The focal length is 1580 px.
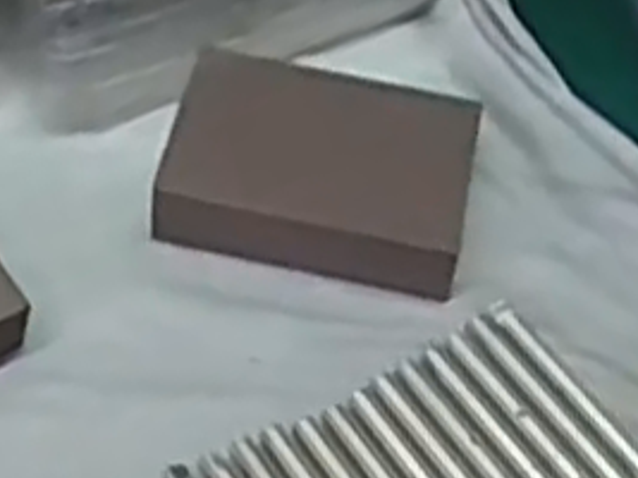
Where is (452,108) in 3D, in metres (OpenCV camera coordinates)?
(0.044, -0.043, 0.526)

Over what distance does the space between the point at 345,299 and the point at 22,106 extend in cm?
13.2

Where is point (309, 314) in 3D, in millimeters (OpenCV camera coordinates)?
(-3, 23, 490)

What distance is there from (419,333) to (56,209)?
122mm

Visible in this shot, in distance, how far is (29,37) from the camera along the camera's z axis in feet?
1.747

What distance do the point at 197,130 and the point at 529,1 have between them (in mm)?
166

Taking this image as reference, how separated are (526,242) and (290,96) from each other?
9.1 centimetres

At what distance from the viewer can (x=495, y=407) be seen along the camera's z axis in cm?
46.9

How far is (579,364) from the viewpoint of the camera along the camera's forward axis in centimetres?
48.2

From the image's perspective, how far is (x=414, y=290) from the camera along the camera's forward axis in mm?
494

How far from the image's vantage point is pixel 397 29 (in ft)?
1.904

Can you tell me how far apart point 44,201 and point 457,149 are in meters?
0.134

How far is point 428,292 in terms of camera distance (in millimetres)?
494

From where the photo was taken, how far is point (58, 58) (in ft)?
1.690

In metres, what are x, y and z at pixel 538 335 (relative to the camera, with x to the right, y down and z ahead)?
(0.068, 0.030, 0.487)

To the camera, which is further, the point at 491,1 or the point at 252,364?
the point at 491,1

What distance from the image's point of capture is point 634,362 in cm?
48.5

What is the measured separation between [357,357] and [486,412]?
42 millimetres

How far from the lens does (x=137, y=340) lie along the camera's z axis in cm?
47.1
